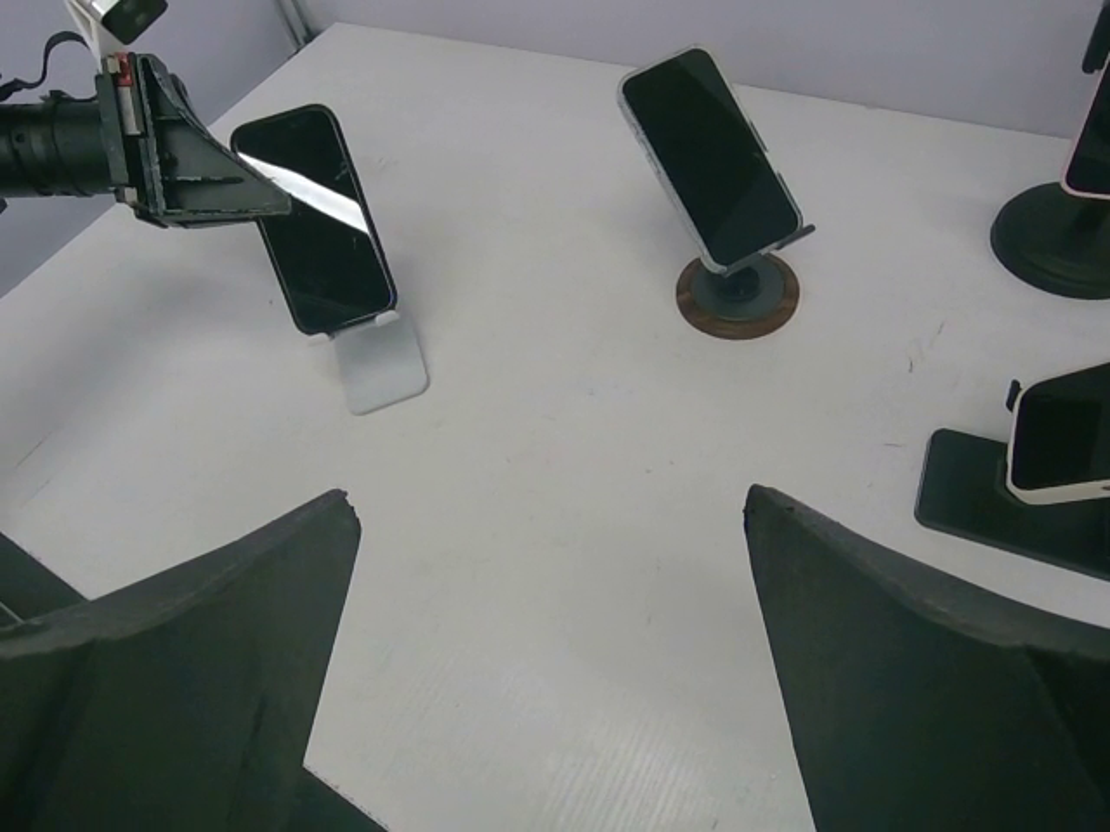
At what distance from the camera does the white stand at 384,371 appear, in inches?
21.4 inches
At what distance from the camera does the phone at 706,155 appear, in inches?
17.9 inches
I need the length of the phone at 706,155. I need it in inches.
5.7 inches
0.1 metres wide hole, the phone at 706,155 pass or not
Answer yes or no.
yes
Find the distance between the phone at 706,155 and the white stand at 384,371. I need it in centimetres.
29.1 centimetres
